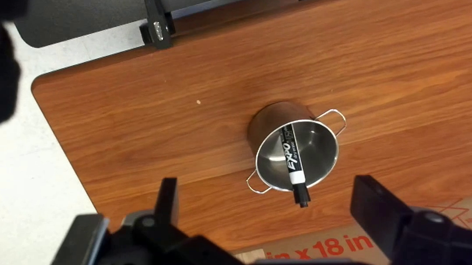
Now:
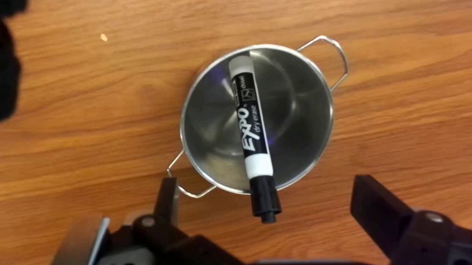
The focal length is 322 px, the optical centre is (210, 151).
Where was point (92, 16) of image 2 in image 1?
[191, 91]
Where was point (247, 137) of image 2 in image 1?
[290, 161]
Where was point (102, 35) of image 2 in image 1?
[197, 100]
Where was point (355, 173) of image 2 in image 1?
[351, 163]
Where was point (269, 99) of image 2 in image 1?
[298, 128]
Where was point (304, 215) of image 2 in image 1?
[319, 190]
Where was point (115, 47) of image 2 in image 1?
[205, 106]
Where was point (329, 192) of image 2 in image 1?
[334, 176]
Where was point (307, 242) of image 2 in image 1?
[321, 205]
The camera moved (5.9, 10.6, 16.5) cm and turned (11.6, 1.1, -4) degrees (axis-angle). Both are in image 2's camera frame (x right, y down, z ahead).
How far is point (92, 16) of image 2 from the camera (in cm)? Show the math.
In image 1: (191, 91)
Lens distortion: small
Corrected for the turn = (191, 91) rotated by (-11.6, -1.1, 4) degrees = (187, 155)
Disparity in y = 155 − 16 = 139 px
Pixels from centre = 155 − 151 = 4 px
Depth = (focal length × move down − pixels from centre × move ahead) ÷ disparity = (322 × 10.6 − 4 × 16.5) ÷ 139 = (3413.2 − 66) ÷ 139 = 3347.2 ÷ 139 = 24.1 cm
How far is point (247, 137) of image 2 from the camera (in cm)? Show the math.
In image 1: (290, 161)
Lens distortion: small
Corrected for the turn = (290, 161) rotated by (-11.6, -1.1, 4) degrees = (282, 233)
Disparity in y = 233 − 137 = 96 px
Pixels from centre = 233 − 151 = 82 px
Depth = (focal length × move down − pixels from centre × move ahead) ÷ disparity = (322 × 10.6 − 82 × 16.5) ÷ 96 = (3413.2 − 1353) ÷ 96 = 2060.2 ÷ 96 = 21.5 cm
